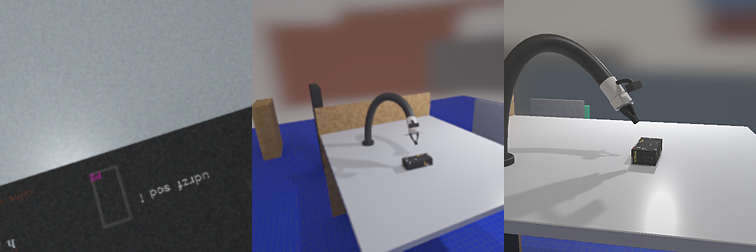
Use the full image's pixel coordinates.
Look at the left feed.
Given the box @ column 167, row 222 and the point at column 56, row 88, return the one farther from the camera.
point at column 56, row 88
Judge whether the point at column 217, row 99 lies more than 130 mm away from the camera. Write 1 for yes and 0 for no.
1
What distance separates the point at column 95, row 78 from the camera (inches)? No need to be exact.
10
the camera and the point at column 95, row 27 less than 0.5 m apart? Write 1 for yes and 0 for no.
1
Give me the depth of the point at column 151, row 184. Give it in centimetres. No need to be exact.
17
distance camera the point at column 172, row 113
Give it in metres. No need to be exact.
0.24
